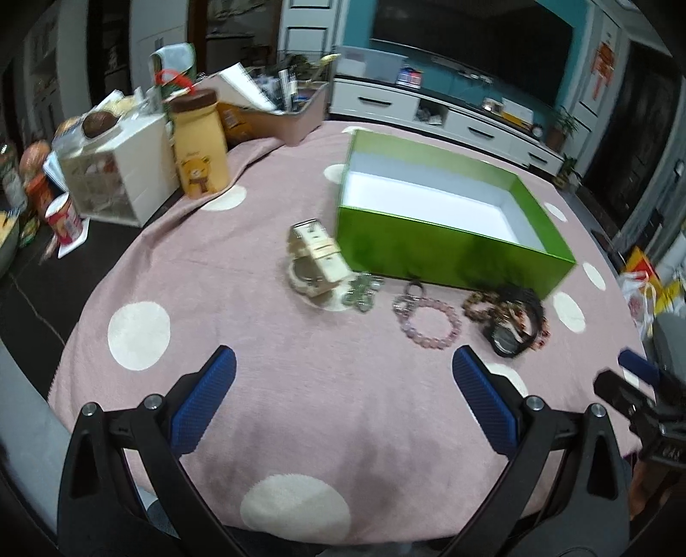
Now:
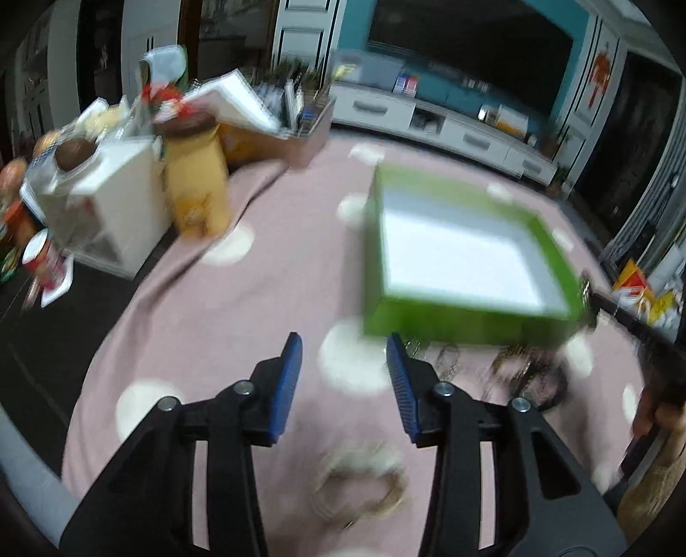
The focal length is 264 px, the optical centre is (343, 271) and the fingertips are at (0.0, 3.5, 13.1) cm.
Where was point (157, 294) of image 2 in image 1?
[160, 233]
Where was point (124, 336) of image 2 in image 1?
[128, 263]
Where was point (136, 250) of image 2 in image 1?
[146, 203]
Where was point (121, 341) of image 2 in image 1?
[125, 266]
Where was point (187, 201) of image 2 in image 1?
[191, 161]
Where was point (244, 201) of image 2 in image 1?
[241, 167]
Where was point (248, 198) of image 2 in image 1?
[245, 164]
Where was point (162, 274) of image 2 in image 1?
[166, 217]
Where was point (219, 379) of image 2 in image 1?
[202, 296]
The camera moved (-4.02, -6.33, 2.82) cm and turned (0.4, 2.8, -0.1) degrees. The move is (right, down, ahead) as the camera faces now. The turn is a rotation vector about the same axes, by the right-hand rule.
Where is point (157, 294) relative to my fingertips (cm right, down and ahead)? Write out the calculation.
Same point in image 1: (160, 233)
Lens distortion: too large to triangulate
Depth by eye ≈ 20.5 cm
Right of the camera ≈ -17.7 cm
Down from the camera ≈ 2.1 cm
From the fingertips = (right, down, depth) - fingertips = (-17.7, 2.1, 20.5) - (0.0, 3.5, 13.1) = (-17.7, -1.4, 7.4) cm
Between the fingers? no
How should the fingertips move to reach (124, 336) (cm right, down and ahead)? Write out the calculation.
Same point in image 1: (128, 263)
Lens distortion: too large to triangulate
Depth by eye ≈ 16.1 cm
Right of the camera ≈ -18.5 cm
Down from the camera ≈ 5.5 cm
From the fingertips = (right, down, depth) - fingertips = (-18.5, 5.5, 16.1) - (0.0, 3.5, 13.1) = (-18.5, 2.0, 3.0) cm
Between the fingers? no
